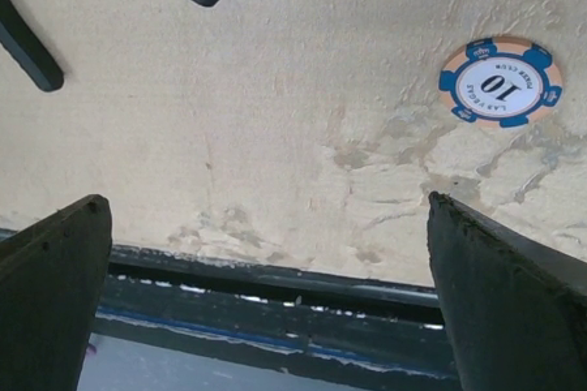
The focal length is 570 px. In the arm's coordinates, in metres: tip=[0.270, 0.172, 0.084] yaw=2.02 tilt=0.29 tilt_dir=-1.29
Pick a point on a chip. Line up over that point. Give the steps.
Chip: at (500, 77)
Where the gripper would land: (330, 39)
Error right in the picture ≈ 0.059 m
Error up in the picture ≈ -0.002 m
Picture right, in the arm's axes = (cos(yaw), sin(yaw)) = (cos(2.02), sin(2.02)) = (-0.434, 0.901)
Picture up, in the arm's axes = (-sin(yaw), cos(yaw)) = (-0.901, -0.434)
Move = error right × picture right + error up × picture up = 0.059 × (-0.434, 0.901) + (-0.002) × (-0.901, -0.434) = (-0.024, 0.054) m
New position = tip + move = (0.270, 0.172) + (-0.024, 0.054) = (0.246, 0.226) m
Distance to move = √((-0.024)² + 0.054²) = 0.059 m
Lined up before the move (within 0.02 m)? 0.059 ≥ 0.02, so no
